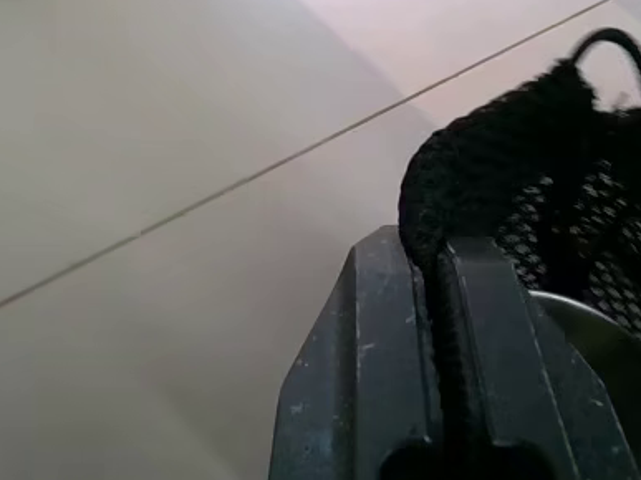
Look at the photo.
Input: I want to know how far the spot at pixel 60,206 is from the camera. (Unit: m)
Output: 0.216
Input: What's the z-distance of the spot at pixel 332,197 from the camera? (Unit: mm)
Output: 245
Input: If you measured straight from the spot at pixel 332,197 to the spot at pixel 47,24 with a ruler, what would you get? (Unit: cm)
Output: 14.0
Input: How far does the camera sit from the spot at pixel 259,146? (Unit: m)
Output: 0.253
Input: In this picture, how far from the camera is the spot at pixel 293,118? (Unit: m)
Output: 0.268
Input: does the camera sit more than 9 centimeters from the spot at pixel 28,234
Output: yes
